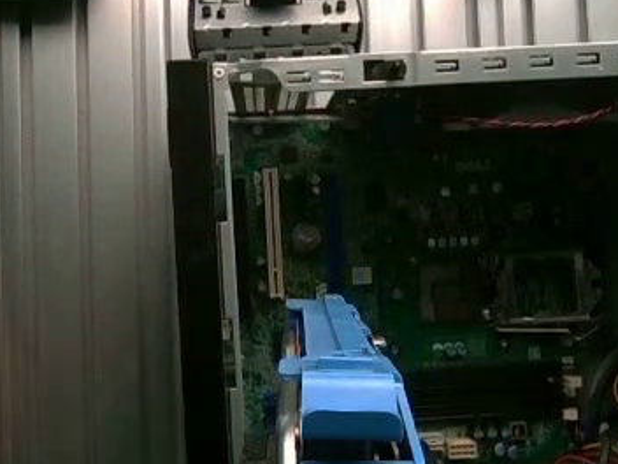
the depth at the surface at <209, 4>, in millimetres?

approx. 356 mm

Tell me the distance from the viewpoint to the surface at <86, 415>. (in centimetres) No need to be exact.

approx. 48 cm

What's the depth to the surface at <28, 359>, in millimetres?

approx. 475 mm

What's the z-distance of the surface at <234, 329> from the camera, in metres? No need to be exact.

approx. 0.33 m

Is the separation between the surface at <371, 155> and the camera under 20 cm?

no

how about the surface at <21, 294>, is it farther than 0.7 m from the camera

no

